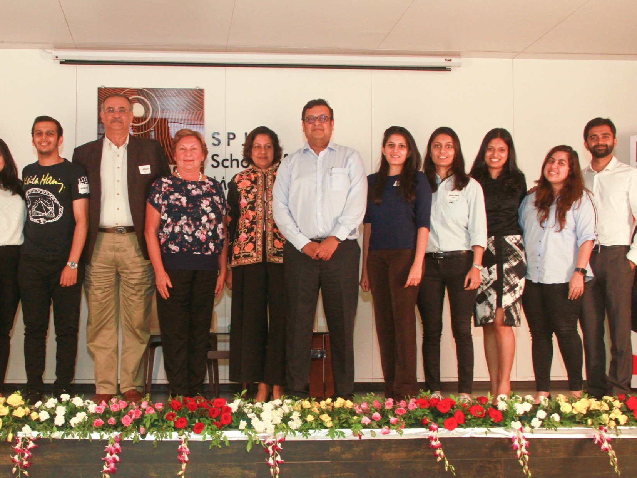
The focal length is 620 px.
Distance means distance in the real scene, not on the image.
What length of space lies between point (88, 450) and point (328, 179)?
5.79 ft

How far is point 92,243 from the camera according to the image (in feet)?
10.9

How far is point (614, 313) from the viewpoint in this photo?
3.59m

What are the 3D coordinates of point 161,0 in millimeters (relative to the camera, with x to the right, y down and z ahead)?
(-991, -1503, 3821)

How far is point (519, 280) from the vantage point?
362cm

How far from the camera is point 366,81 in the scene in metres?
4.91

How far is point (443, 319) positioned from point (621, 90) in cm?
232

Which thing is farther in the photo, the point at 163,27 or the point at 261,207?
the point at 163,27

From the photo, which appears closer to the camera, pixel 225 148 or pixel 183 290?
pixel 183 290

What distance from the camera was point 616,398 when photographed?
2909 mm

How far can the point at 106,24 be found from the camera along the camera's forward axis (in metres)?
4.15

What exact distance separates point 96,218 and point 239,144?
1635 mm

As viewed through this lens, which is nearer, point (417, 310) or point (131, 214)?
point (131, 214)

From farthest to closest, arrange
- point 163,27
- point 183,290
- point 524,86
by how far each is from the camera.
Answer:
1. point 524,86
2. point 163,27
3. point 183,290

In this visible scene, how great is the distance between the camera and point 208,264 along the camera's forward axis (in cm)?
326

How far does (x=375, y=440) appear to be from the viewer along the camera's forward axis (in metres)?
2.55

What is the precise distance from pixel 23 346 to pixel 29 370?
1185mm

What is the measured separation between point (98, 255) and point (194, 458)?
1.43m

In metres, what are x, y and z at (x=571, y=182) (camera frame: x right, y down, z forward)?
(1.41, -0.32, 3.65)

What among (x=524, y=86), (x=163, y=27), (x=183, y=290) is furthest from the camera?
(x=524, y=86)

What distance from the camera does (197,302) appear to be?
10.7 feet

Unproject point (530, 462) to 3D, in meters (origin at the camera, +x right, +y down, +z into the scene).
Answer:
(0.87, 0.93, 2.65)

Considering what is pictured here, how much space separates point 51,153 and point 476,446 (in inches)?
102
